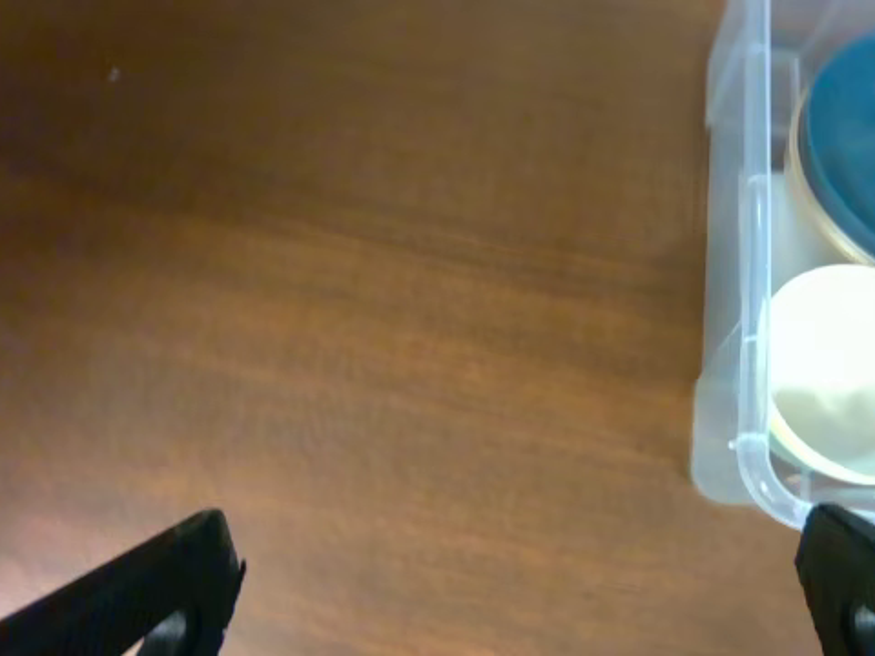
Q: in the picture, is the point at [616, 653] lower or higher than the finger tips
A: In the picture, the point at [616, 653] appears lower than the finger tips.
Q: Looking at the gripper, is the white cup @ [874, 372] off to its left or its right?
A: Right, that's it.
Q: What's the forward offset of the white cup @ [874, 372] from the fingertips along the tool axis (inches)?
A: 9.6 in forward.
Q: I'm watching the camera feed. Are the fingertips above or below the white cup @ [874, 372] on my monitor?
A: In the image, the fingertips are below the white cup @ [874, 372].
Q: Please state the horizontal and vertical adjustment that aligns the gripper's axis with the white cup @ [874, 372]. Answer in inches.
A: You'd move 8.5 in right and 4.4 in down.
